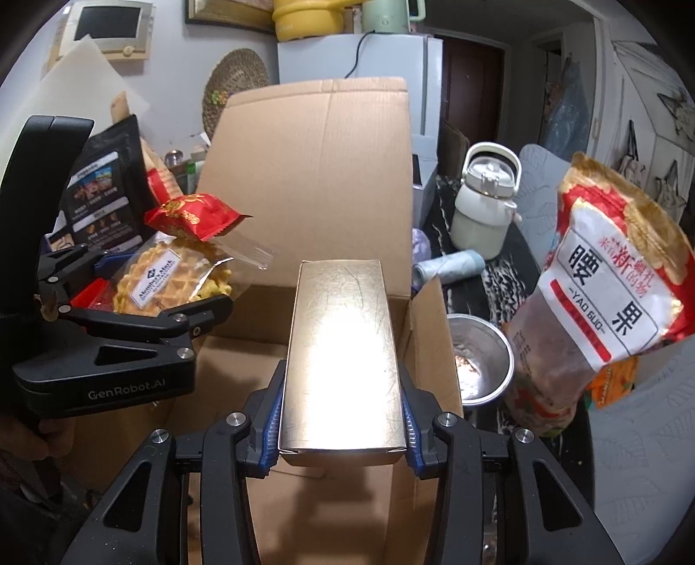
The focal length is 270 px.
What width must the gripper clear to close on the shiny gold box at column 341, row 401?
42 millimeters
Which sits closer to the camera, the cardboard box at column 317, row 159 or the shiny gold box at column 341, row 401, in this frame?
the shiny gold box
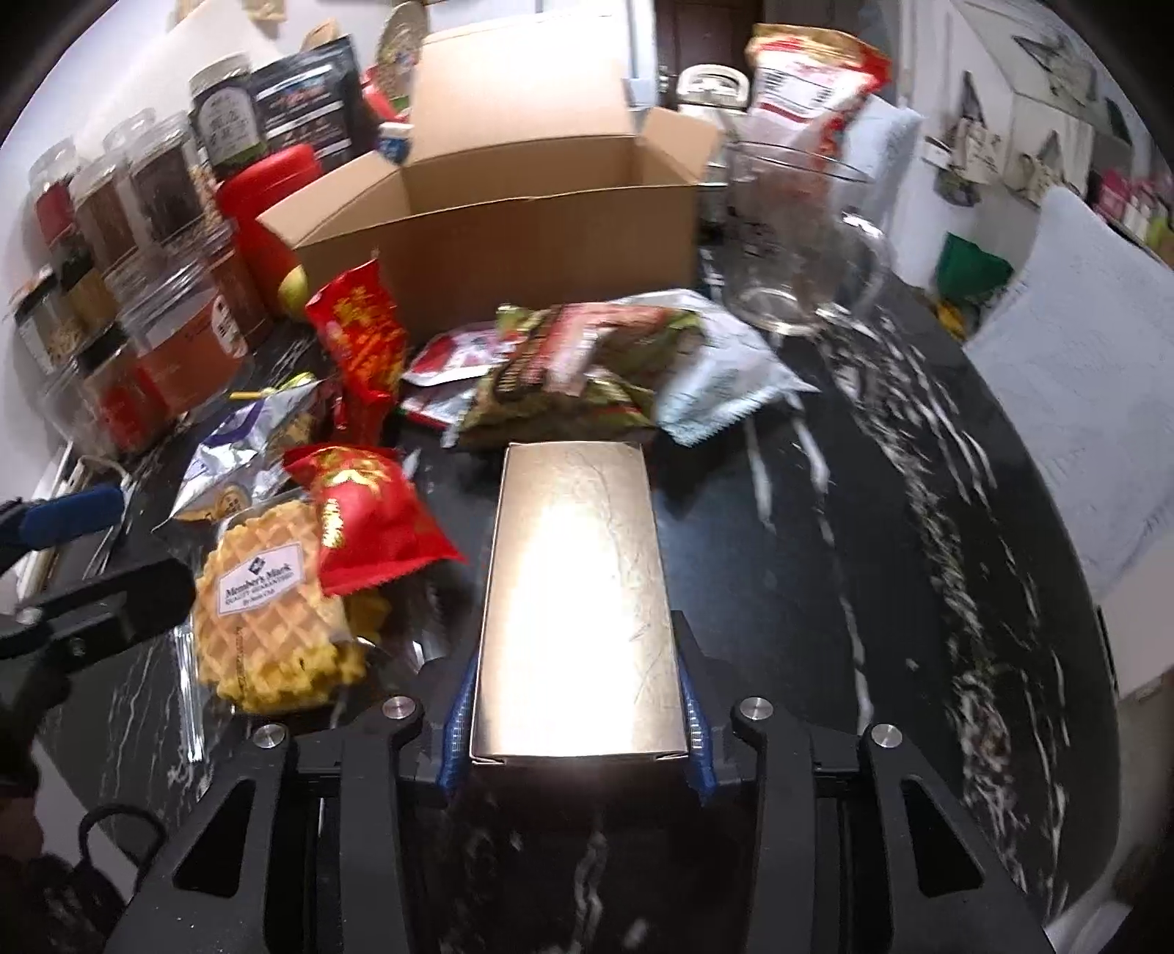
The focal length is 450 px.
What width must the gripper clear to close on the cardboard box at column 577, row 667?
42 millimeters
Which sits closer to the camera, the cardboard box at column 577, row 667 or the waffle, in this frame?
the cardboard box
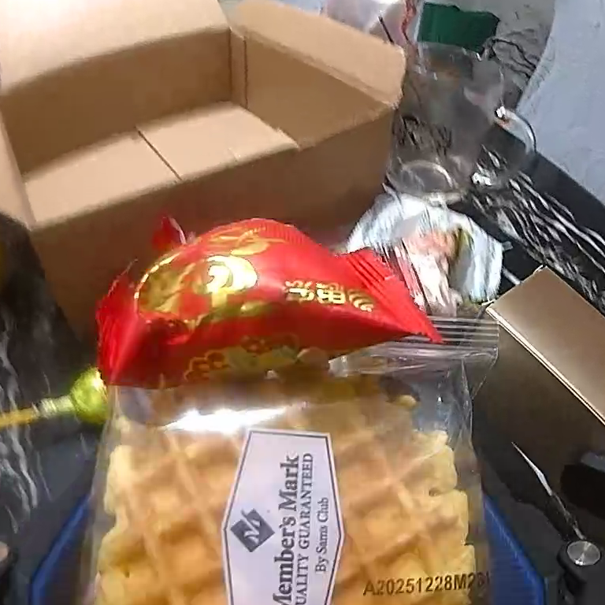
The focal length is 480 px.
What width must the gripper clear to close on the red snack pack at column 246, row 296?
32 millimeters
